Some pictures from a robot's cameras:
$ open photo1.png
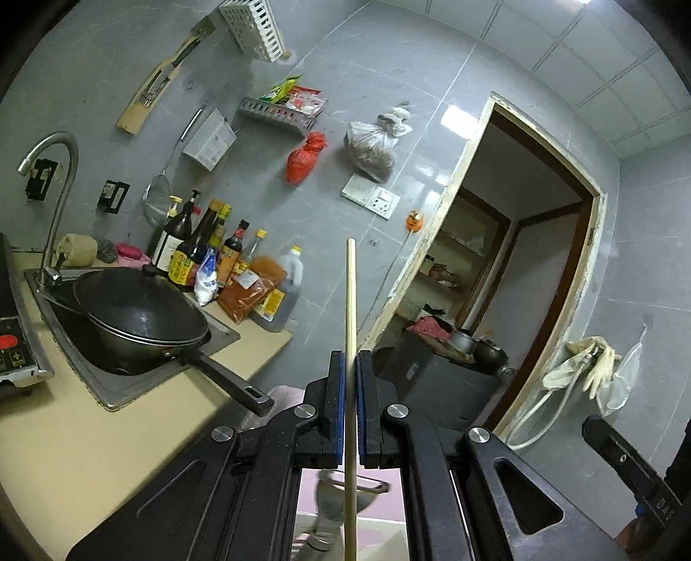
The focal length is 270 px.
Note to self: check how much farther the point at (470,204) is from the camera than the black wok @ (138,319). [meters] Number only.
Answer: 1.728
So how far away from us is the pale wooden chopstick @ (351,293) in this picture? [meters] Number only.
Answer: 0.151
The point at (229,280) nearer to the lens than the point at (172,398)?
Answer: no
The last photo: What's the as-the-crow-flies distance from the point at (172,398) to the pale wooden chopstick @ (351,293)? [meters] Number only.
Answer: 0.317
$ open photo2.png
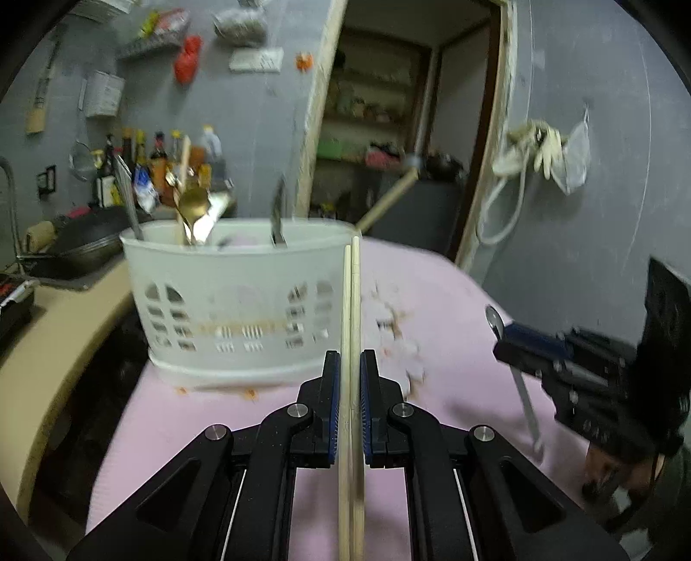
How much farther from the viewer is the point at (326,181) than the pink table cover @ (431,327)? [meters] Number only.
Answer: 1.692
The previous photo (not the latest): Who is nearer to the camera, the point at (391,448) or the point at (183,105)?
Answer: point at (391,448)
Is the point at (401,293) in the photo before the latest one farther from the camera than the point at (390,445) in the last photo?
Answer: yes
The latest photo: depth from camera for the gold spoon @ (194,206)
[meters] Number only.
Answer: 0.175
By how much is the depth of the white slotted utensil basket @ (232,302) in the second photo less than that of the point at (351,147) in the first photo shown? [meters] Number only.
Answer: 0.548
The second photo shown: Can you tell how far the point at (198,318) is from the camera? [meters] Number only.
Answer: 0.164
